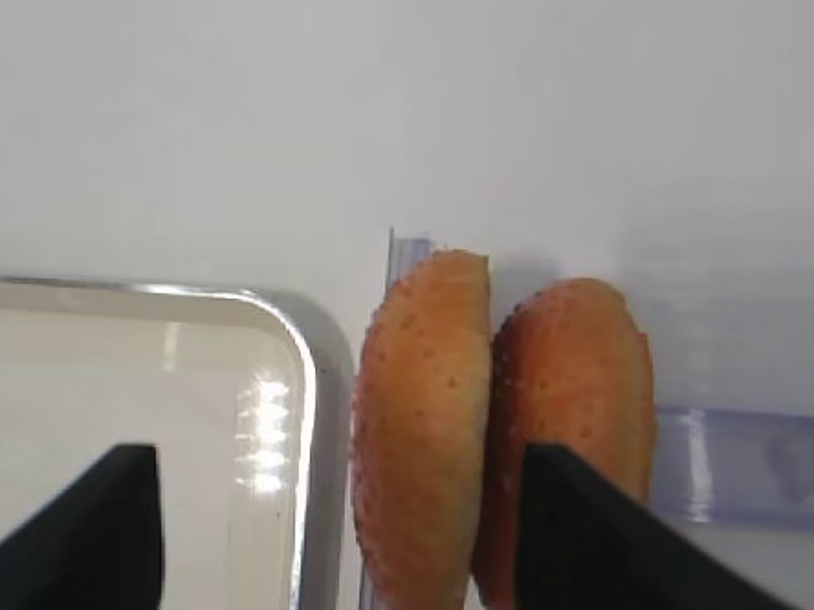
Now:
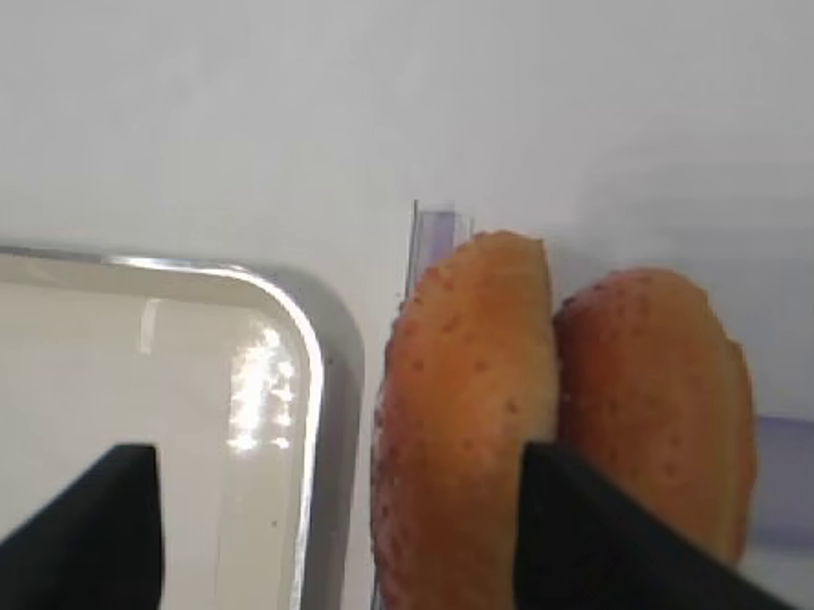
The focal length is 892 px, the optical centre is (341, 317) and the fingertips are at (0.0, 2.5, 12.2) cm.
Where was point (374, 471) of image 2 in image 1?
[351, 448]
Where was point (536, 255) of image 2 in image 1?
[480, 267]
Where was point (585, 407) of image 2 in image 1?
[522, 388]
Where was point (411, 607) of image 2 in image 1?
[381, 555]
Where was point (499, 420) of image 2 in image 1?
[442, 393]
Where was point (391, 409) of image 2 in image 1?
[362, 394]
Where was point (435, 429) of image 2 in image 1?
[394, 405]
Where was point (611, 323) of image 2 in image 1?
[543, 320]
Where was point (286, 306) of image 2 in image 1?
[286, 325]
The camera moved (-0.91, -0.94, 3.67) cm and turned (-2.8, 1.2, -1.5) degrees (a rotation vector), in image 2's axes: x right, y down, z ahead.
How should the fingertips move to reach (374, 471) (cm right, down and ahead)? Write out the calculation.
Same point in image 1: (351, 448)
Lens distortion: small
Without the rotation = (351, 448) rotated by (2.8, -1.2, 1.5) degrees = (329, 404)
Parallax in y = 404 - 471 = -67 px
Pixels from centre = 404 - 317 = 87 px
Depth = (focal length · move down - pixels from centre · move ahead) / parallax = (892 · (-0.94) - 87 · 3.67) / (-67) = (-838.48 - 319.29) / (-67) = -1157.77 / (-67) = 17.3 cm
Right of the camera = (x - centre x) · depth / focal length = (374 - 341) · 17.3 / 892 = 0.6 cm
Down from the camera = (y - centre y) · depth / focal length = (471 - 317) · 17.3 / 892 = 3.0 cm
From the fingertips = (right, down, depth) - fingertips = (0.6, 3.0, 17.3) - (0.0, 2.5, 12.2) = (0.6, 0.5, 5.1) cm
Would the fingertips close on that exact spot? no
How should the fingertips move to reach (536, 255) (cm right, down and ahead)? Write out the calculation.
Same point in image 1: (480, 267)
Lens distortion: small
Without the rotation = (480, 267) rotated by (2.8, -1.2, 1.5) degrees = (463, 227)
Parallax in x = 463 - 536 = -73 px
Pixels from centre = 463 - 341 = 122 px
Depth = (focal length · move right - pixels from centre · move ahead) / parallax = (892 · (-0.91) - 122 · 3.67) / (-73) = (-811.72 - 447.74) / (-73) = -1259.46 / (-73) = 17.3 cm
Right of the camera = (x - centre x) · depth / focal length = (536 - 341) · 17.3 / 892 = 3.8 cm
Down from the camera = (y - centre y) · depth / focal length = (255 - 317) · 17.3 / 892 = -1.2 cm
From the fingertips = (right, down, depth) - fingertips = (3.8, -1.2, 17.3) - (0.0, 2.5, 12.2) = (3.8, -3.7, 5.1) cm
Would the fingertips close on that exact spot? no
